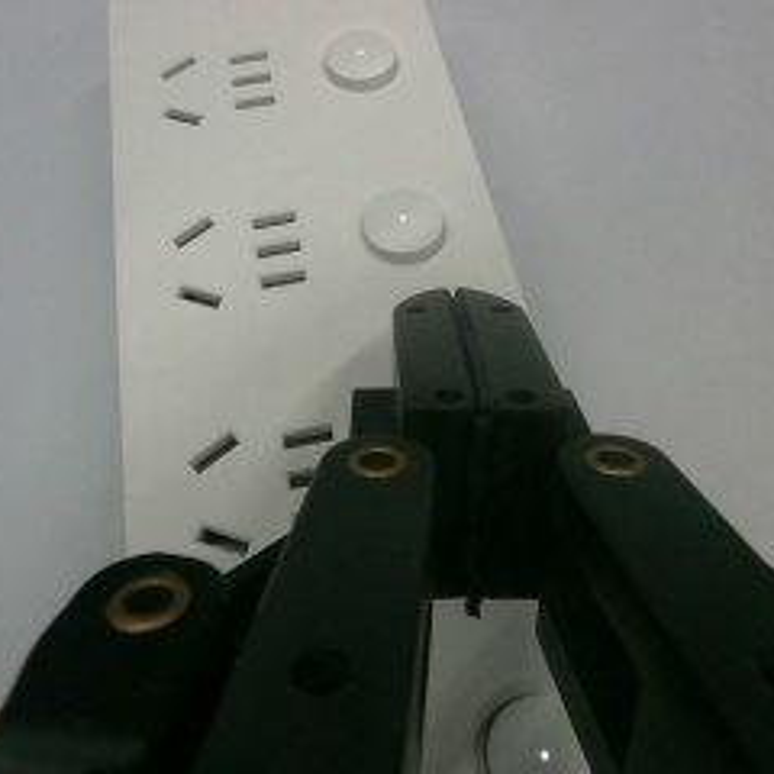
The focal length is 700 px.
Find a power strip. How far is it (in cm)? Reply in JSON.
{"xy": [204, 195], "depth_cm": 13.1}
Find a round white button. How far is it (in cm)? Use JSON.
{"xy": [404, 224], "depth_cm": 12.5}
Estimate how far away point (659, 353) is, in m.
0.147
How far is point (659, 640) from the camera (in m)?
0.056
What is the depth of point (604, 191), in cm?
16.6
